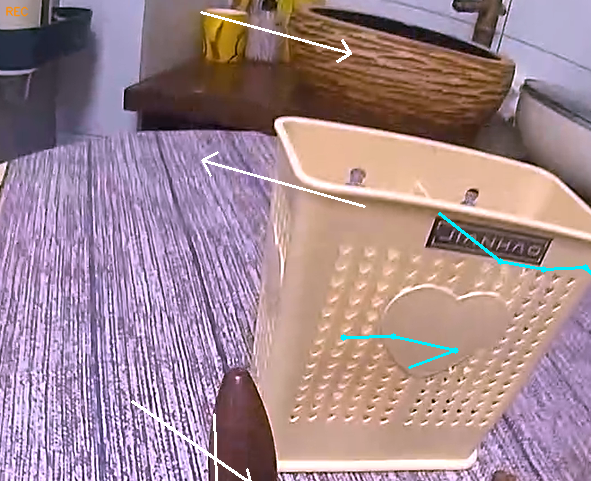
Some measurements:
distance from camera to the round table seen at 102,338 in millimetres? About 310 millimeters.
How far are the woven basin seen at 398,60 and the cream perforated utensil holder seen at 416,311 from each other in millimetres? My estimate is 617 millimeters.
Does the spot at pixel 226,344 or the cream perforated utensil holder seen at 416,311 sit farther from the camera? The spot at pixel 226,344 lies farther out.
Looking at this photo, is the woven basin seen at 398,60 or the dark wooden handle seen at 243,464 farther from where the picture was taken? That's the woven basin.
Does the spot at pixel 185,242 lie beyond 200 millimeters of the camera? Yes
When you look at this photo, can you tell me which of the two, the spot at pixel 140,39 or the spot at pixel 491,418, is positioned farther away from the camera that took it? The more distant is the spot at pixel 140,39.
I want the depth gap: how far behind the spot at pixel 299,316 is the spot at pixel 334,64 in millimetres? Just about 591 millimeters.
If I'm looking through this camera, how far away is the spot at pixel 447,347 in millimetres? It's 221 millimeters away.
